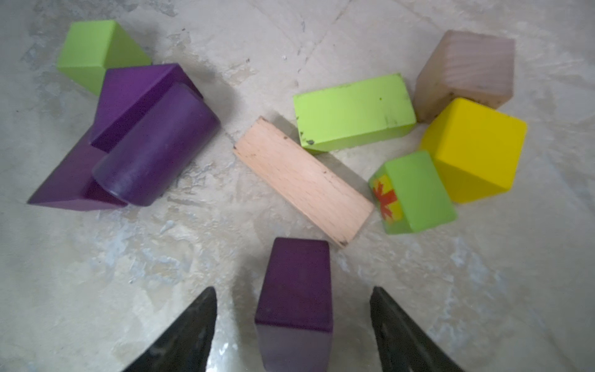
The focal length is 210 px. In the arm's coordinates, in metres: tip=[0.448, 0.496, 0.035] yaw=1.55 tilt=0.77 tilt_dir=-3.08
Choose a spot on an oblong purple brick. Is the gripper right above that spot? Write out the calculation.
Oblong purple brick: at (294, 308)
Spot straight below the gripper: (295, 304)
Gap right in the picture ≈ 0.001 m
Gap up in the picture ≈ 0.001 m
Picture right, in the arm's axes = (cos(yaw), sin(yaw)) = (cos(1.55), sin(1.55)) = (0.021, 1.000)
Picture up, in the arm's axes = (-sin(yaw), cos(yaw)) = (-1.000, 0.021)
Move = gap right · picture right + gap up · picture up = 0.001 · (0.021, 1.000) + 0.001 · (-1.000, 0.021) = (-0.001, 0.001) m
Target = tip + move = (0.448, 0.496) + (-0.001, 0.001) = (0.447, 0.497) m
Length of the move = √((-0.001)² + 0.001²) = 0.001 m
Lined up (within 0.02 m)? 0.001 < 0.02, so yes
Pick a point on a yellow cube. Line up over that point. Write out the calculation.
Yellow cube: at (473, 148)
Spot straight below the gripper: (295, 304)
Gap right in the picture ≈ 0.074 m
Gap up in the picture ≈ 0.060 m
Picture right, in the arm's axes = (cos(yaw), sin(yaw)) = (cos(1.55), sin(1.55)) = (0.021, 1.000)
Picture up, in the arm's axes = (-sin(yaw), cos(yaw)) = (-1.000, 0.021)
Move = gap right · picture right + gap up · picture up = 0.074 · (0.021, 1.000) + 0.060 · (-1.000, 0.021) = (-0.058, 0.075) m
Target = tip + move = (0.448, 0.496) + (-0.058, 0.075) = (0.390, 0.571) m
Length of the move = √((-0.058)² + 0.075²) = 0.095 m
Lined up to begin with (within 0.02 m)? 0.095 ≥ 0.02, so no
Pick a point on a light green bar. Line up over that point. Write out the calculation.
Light green bar: at (352, 112)
Spot straight below the gripper: (295, 304)
Gap right in the picture ≈ 0.030 m
Gap up in the picture ≈ 0.087 m
Picture right, in the arm's axes = (cos(yaw), sin(yaw)) = (cos(1.55), sin(1.55)) = (0.021, 1.000)
Picture up, in the arm's axes = (-sin(yaw), cos(yaw)) = (-1.000, 0.021)
Move = gap right · picture right + gap up · picture up = 0.030 · (0.021, 1.000) + 0.087 · (-1.000, 0.021) = (-0.086, 0.032) m
Target = tip + move = (0.448, 0.496) + (-0.086, 0.032) = (0.362, 0.528) m
Length of the move = √((-0.086)² + 0.032²) = 0.092 m
Lined up to begin with (within 0.02 m)? 0.092 ≥ 0.02, so no
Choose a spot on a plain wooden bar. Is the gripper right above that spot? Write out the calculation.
Plain wooden bar: at (302, 179)
Spot straight below the gripper: (295, 304)
Gap right in the picture ≈ 0.004 m
Gap up in the picture ≈ 0.053 m
Picture right, in the arm's axes = (cos(yaw), sin(yaw)) = (cos(1.55), sin(1.55)) = (0.021, 1.000)
Picture up, in the arm's axes = (-sin(yaw), cos(yaw)) = (-1.000, 0.021)
Move = gap right · picture right + gap up · picture up = 0.004 · (0.021, 1.000) + 0.053 · (-1.000, 0.021) = (-0.053, 0.005) m
Target = tip + move = (0.448, 0.496) + (-0.053, 0.005) = (0.395, 0.501) m
Length of the move = √((-0.053)² + 0.005²) = 0.053 m
Lined up (within 0.02 m)? 0.053 ≥ 0.02, so no
